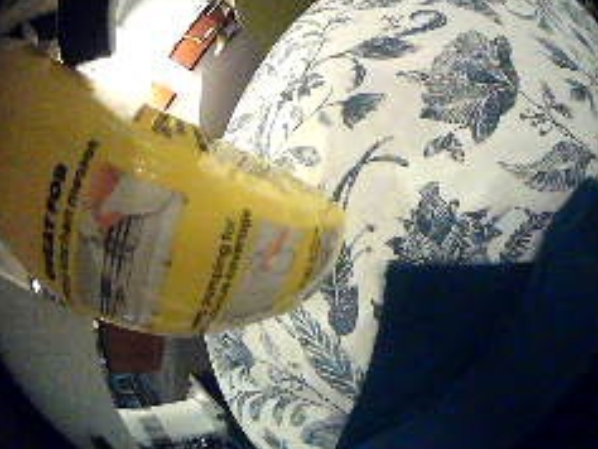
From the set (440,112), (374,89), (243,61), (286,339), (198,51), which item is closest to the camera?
(440,112)

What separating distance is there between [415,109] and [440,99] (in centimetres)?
2.2

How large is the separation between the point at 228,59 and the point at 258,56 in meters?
1.204

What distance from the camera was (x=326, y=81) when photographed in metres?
0.153

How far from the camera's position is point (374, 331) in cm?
11.6

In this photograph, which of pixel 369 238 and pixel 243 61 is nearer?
pixel 369 238

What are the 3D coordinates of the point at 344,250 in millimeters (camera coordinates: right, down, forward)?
(32, 19, 135)

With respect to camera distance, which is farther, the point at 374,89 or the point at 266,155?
the point at 266,155

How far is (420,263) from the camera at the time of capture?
0.105 metres

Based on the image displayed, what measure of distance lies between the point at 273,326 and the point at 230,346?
7.5 centimetres

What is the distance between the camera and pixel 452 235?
0.096 metres

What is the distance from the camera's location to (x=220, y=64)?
2.461 metres

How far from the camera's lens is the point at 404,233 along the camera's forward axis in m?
0.113

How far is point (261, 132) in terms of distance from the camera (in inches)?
7.84

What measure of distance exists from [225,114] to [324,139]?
7.269 feet

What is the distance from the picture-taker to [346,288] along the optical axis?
0.131 meters

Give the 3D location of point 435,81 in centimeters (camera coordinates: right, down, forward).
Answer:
(10.8, -10.3, 9.8)

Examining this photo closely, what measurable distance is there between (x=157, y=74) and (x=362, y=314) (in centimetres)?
497.9

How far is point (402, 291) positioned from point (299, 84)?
21.6 centimetres

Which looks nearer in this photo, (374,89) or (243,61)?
(374,89)

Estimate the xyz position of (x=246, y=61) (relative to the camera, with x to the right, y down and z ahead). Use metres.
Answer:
(-0.723, -2.109, 1.864)

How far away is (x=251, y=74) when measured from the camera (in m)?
1.702

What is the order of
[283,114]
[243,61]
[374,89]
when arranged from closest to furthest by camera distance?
[374,89]
[283,114]
[243,61]
